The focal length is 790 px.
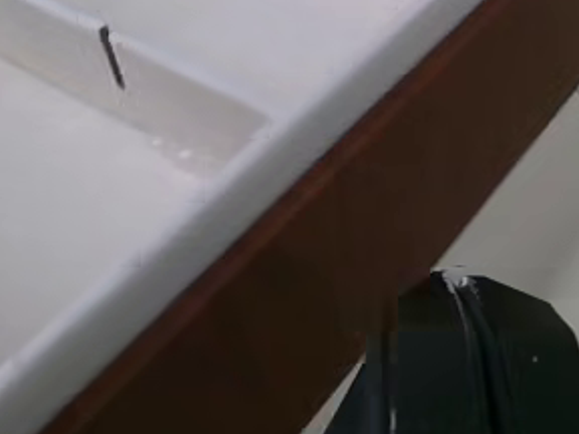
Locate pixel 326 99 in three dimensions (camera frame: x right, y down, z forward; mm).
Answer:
(5, -16, 108)

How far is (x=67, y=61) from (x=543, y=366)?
0.147 metres

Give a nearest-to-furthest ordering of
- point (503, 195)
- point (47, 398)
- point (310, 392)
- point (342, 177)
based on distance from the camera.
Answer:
1. point (47, 398)
2. point (342, 177)
3. point (310, 392)
4. point (503, 195)

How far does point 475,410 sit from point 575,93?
0.142 m

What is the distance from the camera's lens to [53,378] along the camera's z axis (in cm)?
8.8

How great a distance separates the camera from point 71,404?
92 millimetres

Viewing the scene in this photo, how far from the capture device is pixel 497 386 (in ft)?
0.216

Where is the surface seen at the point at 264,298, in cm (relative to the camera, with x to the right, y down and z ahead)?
(-0.3, 1.1, 11.0)

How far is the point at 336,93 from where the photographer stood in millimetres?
109

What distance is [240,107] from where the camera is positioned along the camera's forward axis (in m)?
0.156

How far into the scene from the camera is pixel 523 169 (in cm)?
17.2

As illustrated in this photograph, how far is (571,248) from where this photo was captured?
0.157 metres

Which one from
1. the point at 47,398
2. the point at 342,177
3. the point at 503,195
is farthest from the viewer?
the point at 503,195

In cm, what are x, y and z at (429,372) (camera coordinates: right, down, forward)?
(1.2, 1.4, 6.8)

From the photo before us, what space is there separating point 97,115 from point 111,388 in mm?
109

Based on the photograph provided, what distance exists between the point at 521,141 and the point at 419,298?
91 mm

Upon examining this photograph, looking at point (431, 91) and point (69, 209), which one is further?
point (69, 209)

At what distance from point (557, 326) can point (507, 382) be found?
1.5cm

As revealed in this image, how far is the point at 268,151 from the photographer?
0.103 m

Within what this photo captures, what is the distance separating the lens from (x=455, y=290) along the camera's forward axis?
92mm

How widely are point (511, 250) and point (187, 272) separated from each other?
0.082 metres

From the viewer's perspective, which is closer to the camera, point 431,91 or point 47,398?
point 47,398

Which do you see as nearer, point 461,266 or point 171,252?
point 171,252
